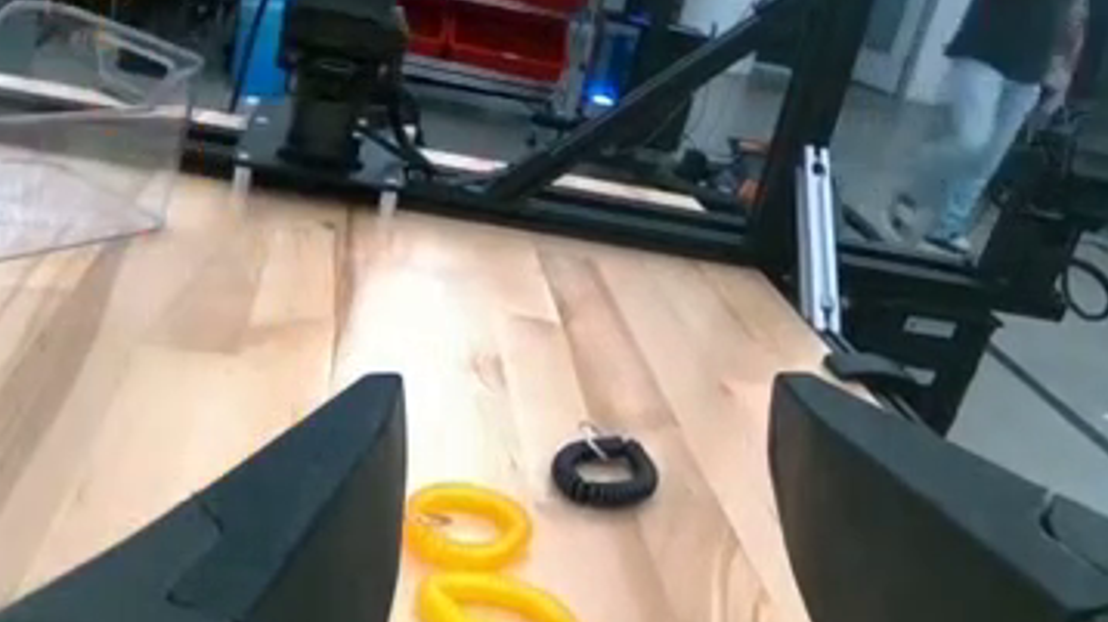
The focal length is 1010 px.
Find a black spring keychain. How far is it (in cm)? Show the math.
Position in the image: (601, 447)
Edges: (559, 455), (655, 489)
Size in pixels = √((655 − 559)² + (489 − 455)²) = 102 px
Physical size ≈ 4.6 cm
Distance from the camera = focal length × physical size ÷ size in pixels = 1010 × 4.6 ÷ 102 = 45.5 cm
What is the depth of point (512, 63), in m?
3.915
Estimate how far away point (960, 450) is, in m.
0.082
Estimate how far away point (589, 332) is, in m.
0.627
